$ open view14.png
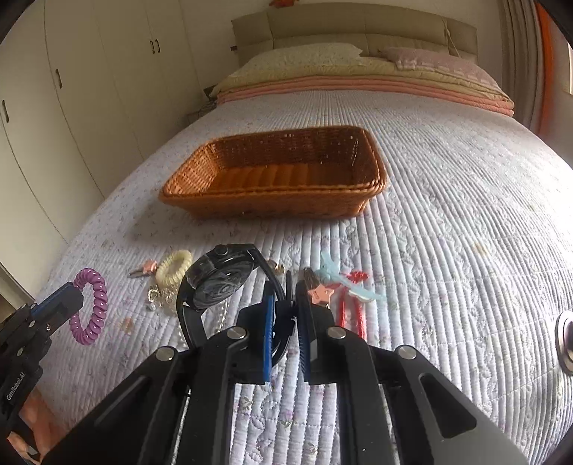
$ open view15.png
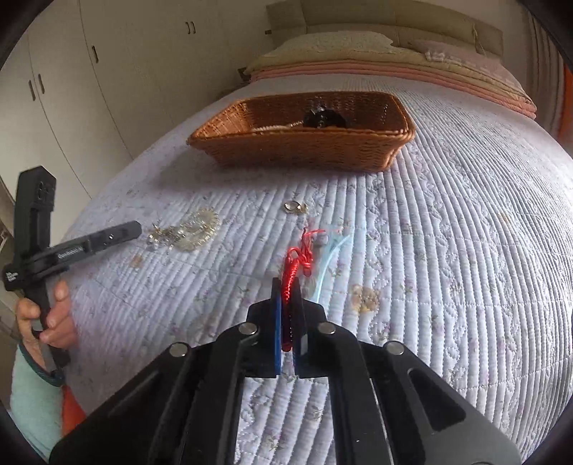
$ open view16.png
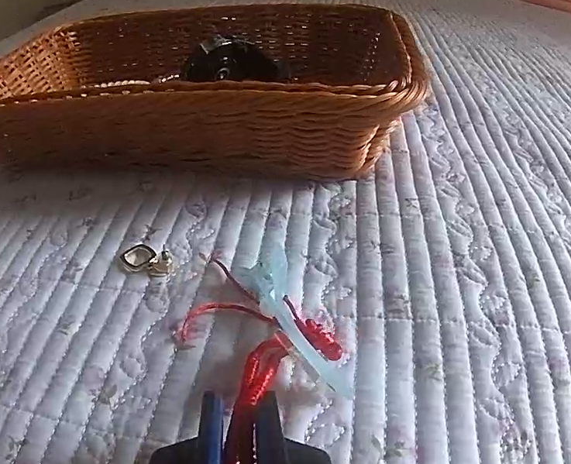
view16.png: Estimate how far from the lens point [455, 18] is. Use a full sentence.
Seen from the camera, point [455, 18] lies at a depth of 64.5 centimetres.
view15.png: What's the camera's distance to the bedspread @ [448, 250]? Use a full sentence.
The distance between the camera and the bedspread @ [448, 250] comes out to 15.4 centimetres.
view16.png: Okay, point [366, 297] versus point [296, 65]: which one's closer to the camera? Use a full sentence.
Between point [366, 297] and point [296, 65], the one closer to the camera is point [366, 297].
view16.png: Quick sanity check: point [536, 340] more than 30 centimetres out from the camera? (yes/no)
No.
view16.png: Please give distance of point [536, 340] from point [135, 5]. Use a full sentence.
Between point [536, 340] and point [135, 5], the distance is 80.7 centimetres.
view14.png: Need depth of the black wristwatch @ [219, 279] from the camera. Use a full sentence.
The distance between the lens and the black wristwatch @ [219, 279] is 11.1 centimetres.
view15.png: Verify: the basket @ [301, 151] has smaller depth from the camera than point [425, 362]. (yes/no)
No.
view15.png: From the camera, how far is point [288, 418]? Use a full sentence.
Judging by eye, point [288, 418] is 10.0 centimetres from the camera.
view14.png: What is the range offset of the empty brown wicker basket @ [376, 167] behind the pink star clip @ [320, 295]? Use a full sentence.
The empty brown wicker basket @ [376, 167] is more remote from the camera than the pink star clip @ [320, 295] by 4.4 centimetres.
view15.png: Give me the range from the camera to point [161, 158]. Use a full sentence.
From the lens, point [161, 158] is about 41.3 centimetres away.
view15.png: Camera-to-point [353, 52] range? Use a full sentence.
The estimated depth of point [353, 52] from the camera is 78.7 centimetres.
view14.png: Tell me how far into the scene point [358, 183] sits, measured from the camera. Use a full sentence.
From the lens, point [358, 183] is about 29.9 centimetres away.
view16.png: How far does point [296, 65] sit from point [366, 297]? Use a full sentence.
The direct distance between point [366, 297] and point [296, 65] works out to 22.6 centimetres.
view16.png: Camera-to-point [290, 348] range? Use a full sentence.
From the lens, point [290, 348] is about 16.7 centimetres away.
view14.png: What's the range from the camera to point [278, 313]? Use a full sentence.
The z-distance from the camera to point [278, 313] is 10.7 centimetres.
